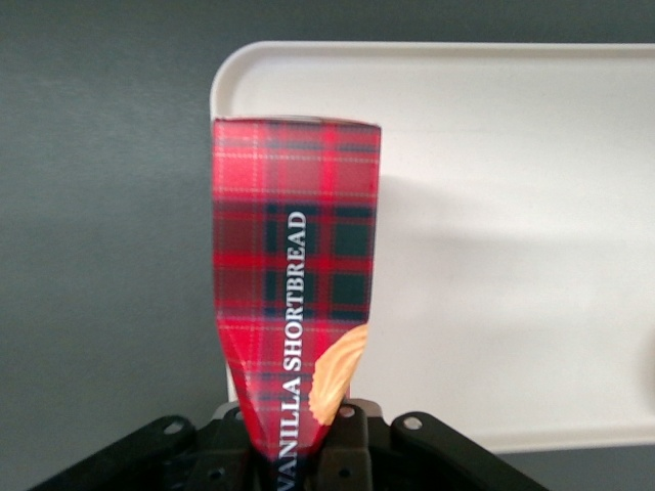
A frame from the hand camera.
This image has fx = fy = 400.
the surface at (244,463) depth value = 3.5 in.
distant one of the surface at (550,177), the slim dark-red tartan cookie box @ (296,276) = The surface at (550,177).
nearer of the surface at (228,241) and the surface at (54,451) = The surface at (228,241).
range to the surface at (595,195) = 10.2 in.
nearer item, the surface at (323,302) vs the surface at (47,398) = The surface at (323,302).
